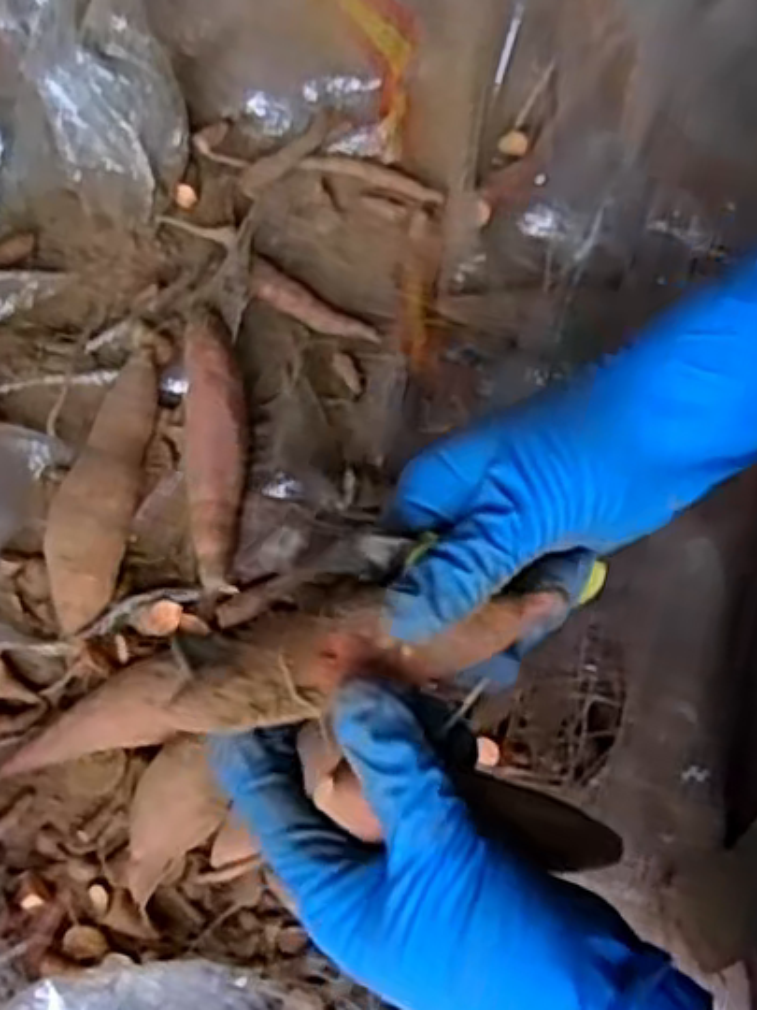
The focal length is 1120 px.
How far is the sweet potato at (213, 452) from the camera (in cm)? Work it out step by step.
Endpoints: (213, 313), (211, 592)
Actual size ≈ 11.6 cm
Size in the image = √((213 − 211)² + (592 − 313)²) = 279 px
Distance = focal length × actual size ÷ size in the image = 1120 × 11.6 ÷ 279 = 46.6 cm
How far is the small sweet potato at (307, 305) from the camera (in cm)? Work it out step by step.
Endpoints: (252, 262), (379, 342)
Actual size ≈ 6.6 cm
Size in the image = √((379 − 252)² + (342 − 262)²) = 150 px
Distance = focal length × actual size ÷ size in the image = 1120 × 6.6 ÷ 150 = 49.3 cm
